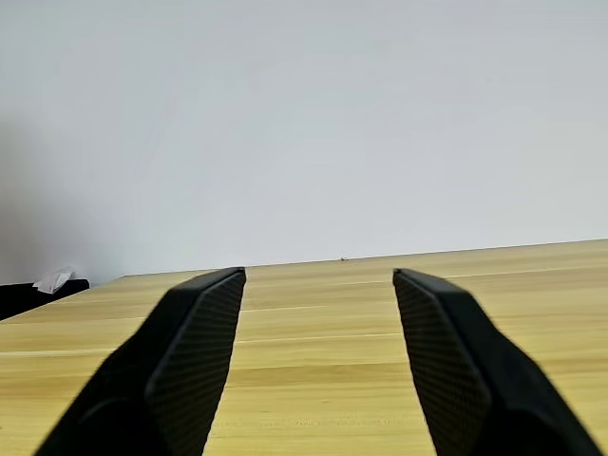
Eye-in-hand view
**Work out whether the spot at pixel <297, 365> or the spot at pixel <457, 339> is the more distant one.**
The spot at pixel <297, 365>.

**how far away is the spot at pixel <339, 299> from the camera in this shot
(in inches)**
Approx. 19.0 in.

**Can you tell me which is farther away, the spot at pixel <285, 218> or the spot at pixel <419, 297>?**
The spot at pixel <285, 218>.

**Check which of the spot at pixel <336, 262> and the spot at pixel <289, 418> is farther from the camera.**
The spot at pixel <336, 262>.

